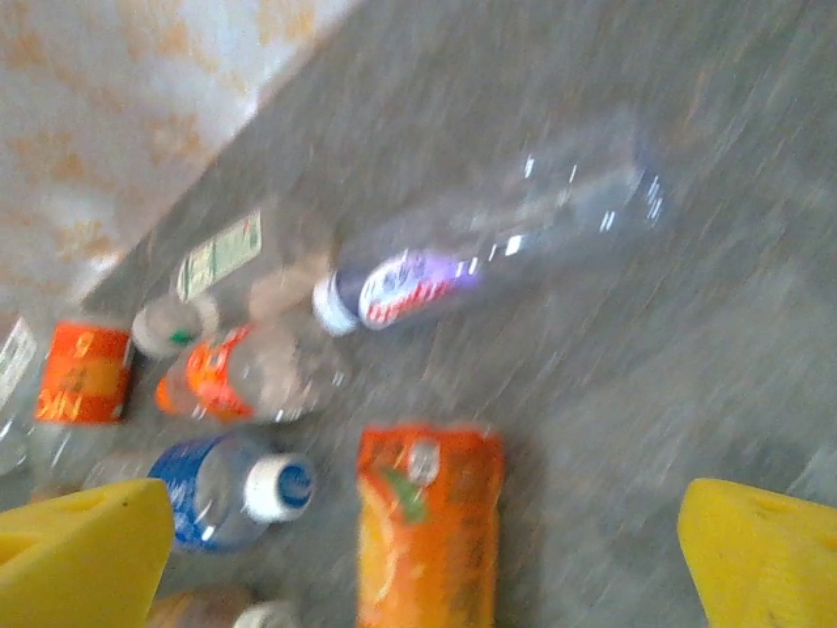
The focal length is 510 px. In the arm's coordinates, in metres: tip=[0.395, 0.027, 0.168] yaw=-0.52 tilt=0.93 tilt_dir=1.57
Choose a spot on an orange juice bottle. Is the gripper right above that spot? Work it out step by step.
Orange juice bottle: pixel (428, 480)
Spot straight below the gripper: (626, 487)
Gap right in the picture ≈ -0.061 m
Gap up in the picture ≈ 0.003 m
Picture right, in the arm's axes = (cos(yaw), sin(yaw)) = (cos(-0.52), sin(-0.52)) = (0.868, -0.497)
Picture up, in the arm's axes = (-sin(yaw), cos(yaw)) = (0.497, 0.868)
Move = gap right × picture right + gap up × picture up = -0.061 × (0.868, -0.497) + 0.003 × (0.497, 0.868) = (-0.051, 0.033) m
New position = tip + move = (0.395, 0.027) + (-0.051, 0.033) = (0.344, 0.060) m
Distance to move = √((-0.051)² + 0.033²) = 0.061 m
Lined up (within 0.02 m)? 0.061 ≥ 0.02, so no
